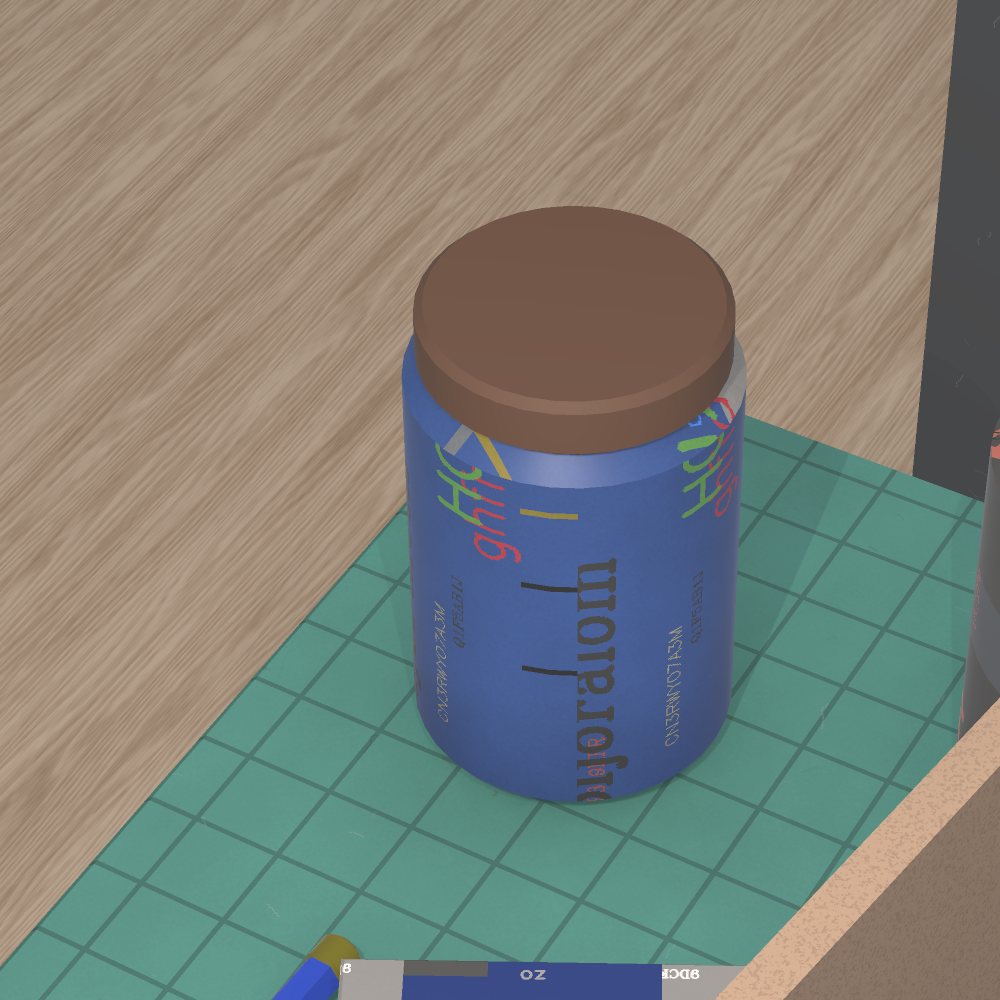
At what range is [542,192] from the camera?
7.777ft

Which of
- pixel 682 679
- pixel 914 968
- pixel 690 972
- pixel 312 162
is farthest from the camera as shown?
pixel 312 162

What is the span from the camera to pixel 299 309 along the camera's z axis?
7.486 ft

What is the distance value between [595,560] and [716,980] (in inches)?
3.67

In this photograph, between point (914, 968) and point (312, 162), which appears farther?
point (312, 162)

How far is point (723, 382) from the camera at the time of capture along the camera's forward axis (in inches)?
28.89

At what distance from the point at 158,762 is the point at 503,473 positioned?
1286 mm

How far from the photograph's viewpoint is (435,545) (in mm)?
756

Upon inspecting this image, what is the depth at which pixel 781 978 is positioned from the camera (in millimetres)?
543

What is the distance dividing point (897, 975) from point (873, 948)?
0.060 feet

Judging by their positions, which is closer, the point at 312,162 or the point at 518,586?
the point at 518,586

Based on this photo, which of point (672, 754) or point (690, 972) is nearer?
point (690, 972)

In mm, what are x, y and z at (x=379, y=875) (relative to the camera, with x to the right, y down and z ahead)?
(-28, 86, 782)

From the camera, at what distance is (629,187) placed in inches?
93.44

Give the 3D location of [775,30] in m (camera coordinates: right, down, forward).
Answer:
(0.202, -0.344, 2.507)

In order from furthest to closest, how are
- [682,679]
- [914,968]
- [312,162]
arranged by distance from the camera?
[312,162]
[682,679]
[914,968]

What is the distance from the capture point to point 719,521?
753 millimetres

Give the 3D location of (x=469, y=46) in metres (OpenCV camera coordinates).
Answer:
(-0.022, -0.331, 2.497)

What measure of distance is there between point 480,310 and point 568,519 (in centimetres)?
4.9

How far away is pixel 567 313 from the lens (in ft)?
2.405

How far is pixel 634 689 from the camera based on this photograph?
2.519ft

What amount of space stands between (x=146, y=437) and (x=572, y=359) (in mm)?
1489

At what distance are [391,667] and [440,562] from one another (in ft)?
0.258
